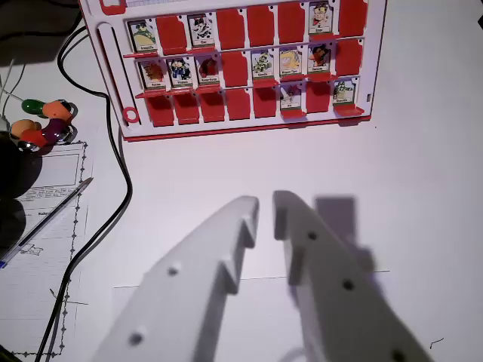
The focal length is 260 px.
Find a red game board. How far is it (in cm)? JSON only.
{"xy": [241, 67], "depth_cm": 29.2}
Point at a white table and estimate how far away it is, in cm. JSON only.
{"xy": [423, 173], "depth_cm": 30.5}
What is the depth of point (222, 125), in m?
0.322
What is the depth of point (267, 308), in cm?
27.2
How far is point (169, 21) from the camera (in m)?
0.269
